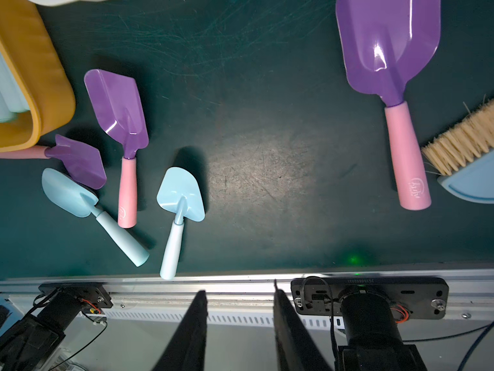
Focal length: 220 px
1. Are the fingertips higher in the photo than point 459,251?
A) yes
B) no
B
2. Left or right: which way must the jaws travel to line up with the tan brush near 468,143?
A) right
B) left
A
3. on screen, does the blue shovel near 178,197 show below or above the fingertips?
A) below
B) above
B
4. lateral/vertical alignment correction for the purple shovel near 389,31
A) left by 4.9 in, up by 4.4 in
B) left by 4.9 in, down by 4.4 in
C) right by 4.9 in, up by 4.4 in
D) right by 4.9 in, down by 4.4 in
C
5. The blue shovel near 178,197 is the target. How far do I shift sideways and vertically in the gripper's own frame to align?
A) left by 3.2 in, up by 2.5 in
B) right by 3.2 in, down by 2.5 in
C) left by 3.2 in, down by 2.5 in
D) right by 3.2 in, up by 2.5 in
C
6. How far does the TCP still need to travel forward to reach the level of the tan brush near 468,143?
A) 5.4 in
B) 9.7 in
A
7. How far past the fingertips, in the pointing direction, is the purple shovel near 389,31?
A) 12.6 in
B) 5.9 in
B
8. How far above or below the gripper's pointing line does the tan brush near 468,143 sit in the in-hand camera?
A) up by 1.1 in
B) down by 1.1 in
A
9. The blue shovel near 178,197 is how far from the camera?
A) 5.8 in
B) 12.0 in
B
